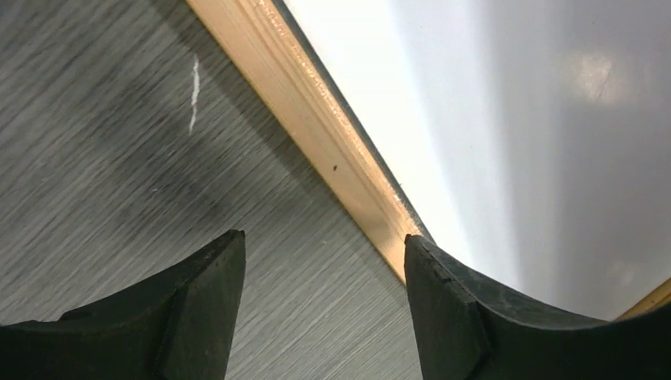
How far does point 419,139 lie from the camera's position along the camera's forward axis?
16.6cm

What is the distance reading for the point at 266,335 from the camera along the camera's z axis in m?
0.18

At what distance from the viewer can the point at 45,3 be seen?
0.344 feet

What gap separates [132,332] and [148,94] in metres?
0.08

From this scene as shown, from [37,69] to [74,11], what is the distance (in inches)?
0.77

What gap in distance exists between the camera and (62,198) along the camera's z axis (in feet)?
0.42

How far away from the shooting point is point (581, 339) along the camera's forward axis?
0.148 ft

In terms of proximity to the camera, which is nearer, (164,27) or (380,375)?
(164,27)

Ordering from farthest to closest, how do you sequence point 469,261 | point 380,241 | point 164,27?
point 469,261, point 380,241, point 164,27

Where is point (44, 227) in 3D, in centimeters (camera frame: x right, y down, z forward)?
(-9.5, 1.2, 13.0)

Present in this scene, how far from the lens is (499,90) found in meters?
0.17

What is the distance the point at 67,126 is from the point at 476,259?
188 millimetres

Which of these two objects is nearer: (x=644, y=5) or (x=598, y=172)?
(x=644, y=5)

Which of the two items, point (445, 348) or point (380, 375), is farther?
point (380, 375)

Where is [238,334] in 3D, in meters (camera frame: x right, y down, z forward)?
(-0.043, 0.064, 0.179)

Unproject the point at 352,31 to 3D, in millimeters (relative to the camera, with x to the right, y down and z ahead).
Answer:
(6, -54, 136)

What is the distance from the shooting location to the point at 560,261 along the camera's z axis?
24.1cm

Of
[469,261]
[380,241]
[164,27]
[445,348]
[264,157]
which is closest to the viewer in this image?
[445,348]

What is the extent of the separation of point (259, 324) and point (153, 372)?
4.39 inches

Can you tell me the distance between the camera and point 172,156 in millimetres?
134

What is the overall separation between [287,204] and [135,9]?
82 millimetres

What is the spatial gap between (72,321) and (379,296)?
0.498ft

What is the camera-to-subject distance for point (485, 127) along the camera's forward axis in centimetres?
17.7
